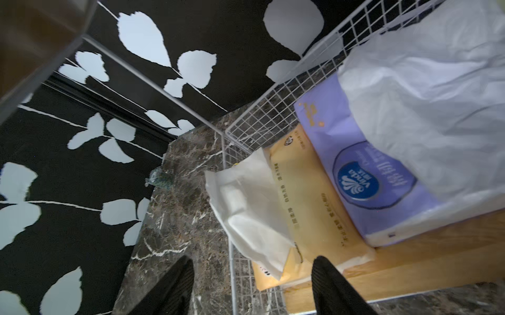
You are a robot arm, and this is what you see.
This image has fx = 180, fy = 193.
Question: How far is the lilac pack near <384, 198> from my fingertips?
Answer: 8.8cm

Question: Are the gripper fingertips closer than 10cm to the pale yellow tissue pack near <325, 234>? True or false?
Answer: true

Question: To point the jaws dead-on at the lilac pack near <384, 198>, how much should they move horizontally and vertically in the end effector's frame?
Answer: right 8.1cm, up 2.1cm

